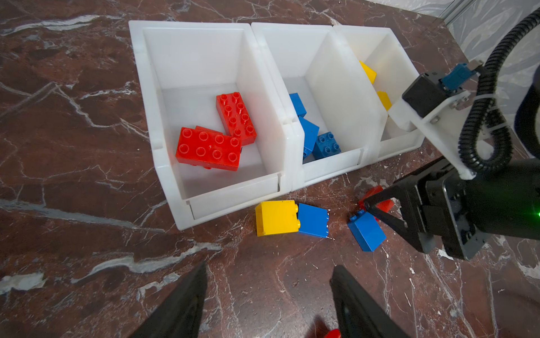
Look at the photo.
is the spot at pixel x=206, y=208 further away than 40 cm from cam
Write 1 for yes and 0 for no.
0
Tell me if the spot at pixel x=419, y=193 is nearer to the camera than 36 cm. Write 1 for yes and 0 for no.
1
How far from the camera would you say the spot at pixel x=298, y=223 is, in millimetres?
From the viewpoint of this photo, the spot at pixel x=298, y=223 is 206 mm away.
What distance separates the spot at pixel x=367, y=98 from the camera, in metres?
From the lens, the spot at pixel x=367, y=98 is about 0.23 m away.
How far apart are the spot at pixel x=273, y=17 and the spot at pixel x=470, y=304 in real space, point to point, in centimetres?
The distance of the spot at pixel x=273, y=17 from the spot at pixel x=470, y=304 is about 53 cm.
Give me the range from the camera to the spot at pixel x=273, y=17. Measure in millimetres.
In this image, the depth of the spot at pixel x=273, y=17 is roughly 360 mm.
